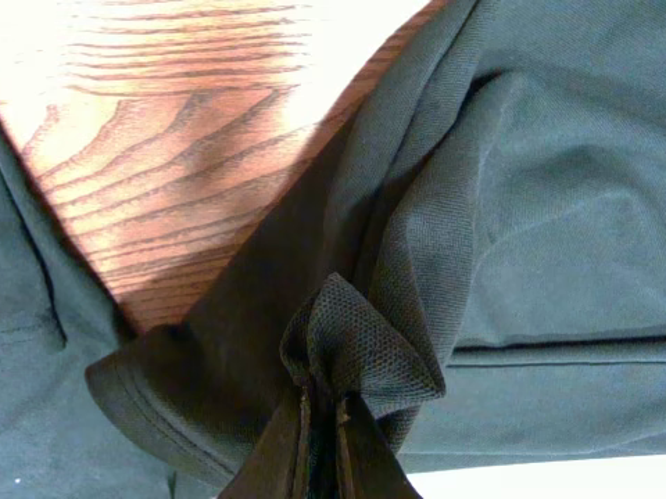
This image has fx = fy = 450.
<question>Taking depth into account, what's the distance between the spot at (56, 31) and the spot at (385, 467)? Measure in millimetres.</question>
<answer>199 millimetres</answer>
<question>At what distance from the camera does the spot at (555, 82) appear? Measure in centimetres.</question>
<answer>18.9 centimetres</answer>
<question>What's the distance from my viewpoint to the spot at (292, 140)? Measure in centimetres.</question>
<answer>19.5 centimetres</answer>
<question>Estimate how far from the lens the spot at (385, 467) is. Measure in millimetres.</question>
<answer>62 millimetres</answer>
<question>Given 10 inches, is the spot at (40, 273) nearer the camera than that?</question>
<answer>yes</answer>
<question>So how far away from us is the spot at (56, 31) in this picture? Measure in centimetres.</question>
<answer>17.4 centimetres</answer>
